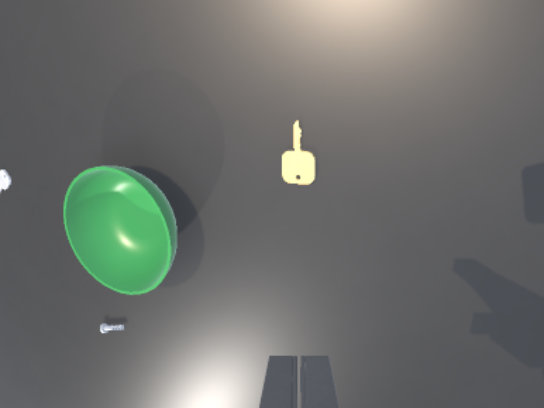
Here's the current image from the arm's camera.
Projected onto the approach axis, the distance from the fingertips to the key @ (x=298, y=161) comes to 26.2 cm.
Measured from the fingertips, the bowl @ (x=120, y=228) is 37.4 cm away.
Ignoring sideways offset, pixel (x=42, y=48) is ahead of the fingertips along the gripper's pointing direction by 34.4 cm.
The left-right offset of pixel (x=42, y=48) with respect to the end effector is 26.1 cm to the left.
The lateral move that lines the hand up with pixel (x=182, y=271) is 11.6 cm to the left.
